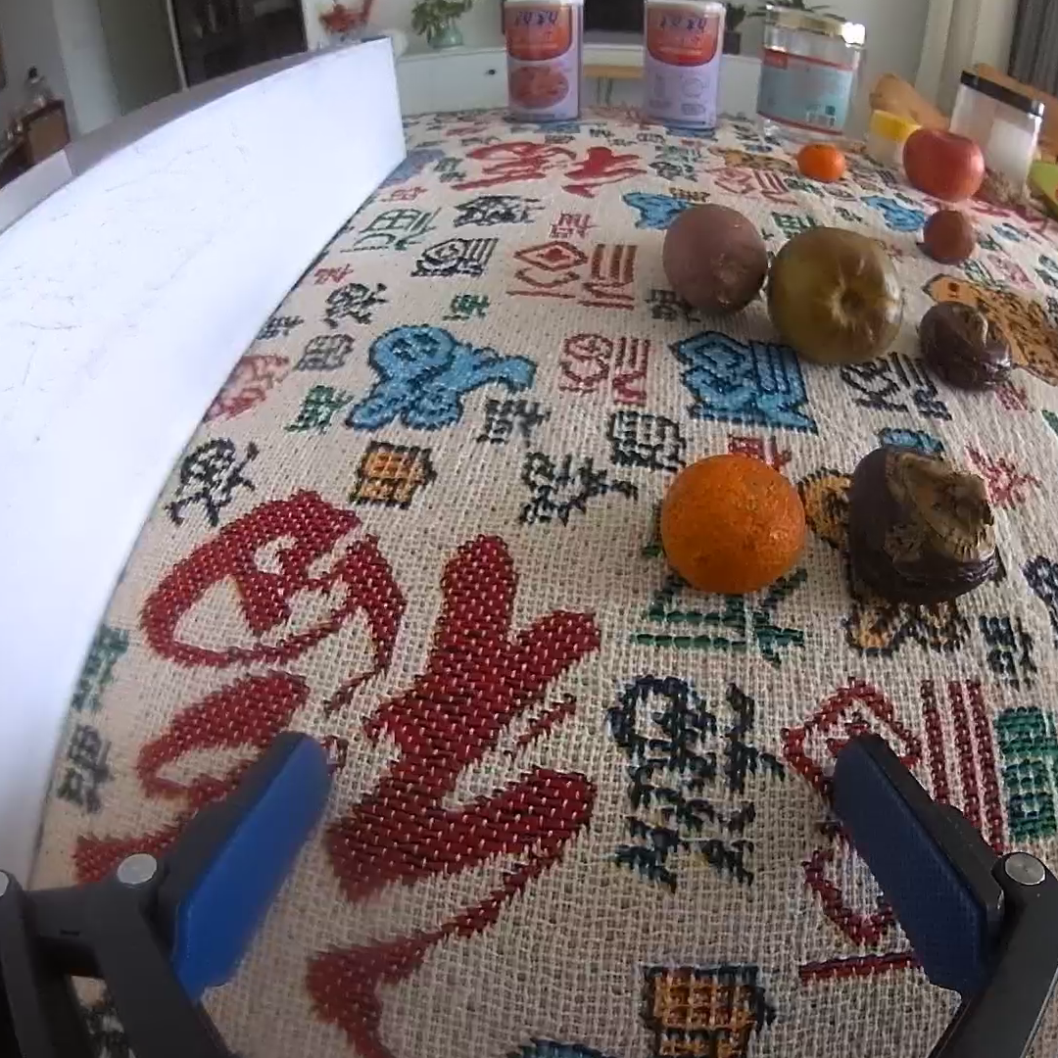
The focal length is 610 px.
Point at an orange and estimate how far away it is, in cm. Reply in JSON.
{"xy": [731, 516], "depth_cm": 12.2}
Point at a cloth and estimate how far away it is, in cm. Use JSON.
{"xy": [578, 937], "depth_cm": 9.4}
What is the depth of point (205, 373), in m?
0.176
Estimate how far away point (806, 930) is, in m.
0.093
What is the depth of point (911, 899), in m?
0.072
